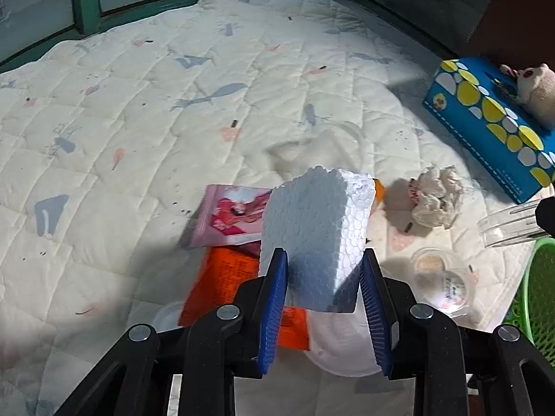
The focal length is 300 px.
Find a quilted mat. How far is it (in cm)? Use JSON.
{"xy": [130, 125], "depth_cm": 28.1}
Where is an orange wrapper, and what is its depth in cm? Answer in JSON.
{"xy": [226, 279], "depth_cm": 19.2}
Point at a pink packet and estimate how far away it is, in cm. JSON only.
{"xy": [231, 217], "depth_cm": 22.6}
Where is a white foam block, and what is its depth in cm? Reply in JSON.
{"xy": [317, 236], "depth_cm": 11.6}
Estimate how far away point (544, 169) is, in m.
0.297
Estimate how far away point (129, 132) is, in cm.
27.6
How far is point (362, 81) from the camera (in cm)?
43.1
